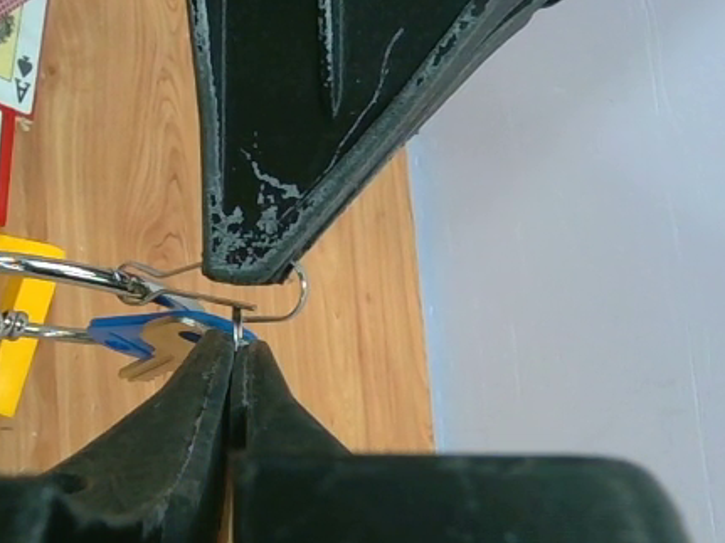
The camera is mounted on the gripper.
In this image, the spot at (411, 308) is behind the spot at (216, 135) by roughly 24.0 inches.
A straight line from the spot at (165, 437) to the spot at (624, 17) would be 27.0 inches long.
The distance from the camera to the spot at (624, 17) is 26.6 inches.
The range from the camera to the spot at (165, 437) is 3.5 inches.
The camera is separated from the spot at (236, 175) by 5.0 inches.
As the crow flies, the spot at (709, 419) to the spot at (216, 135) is 23.7 inches.
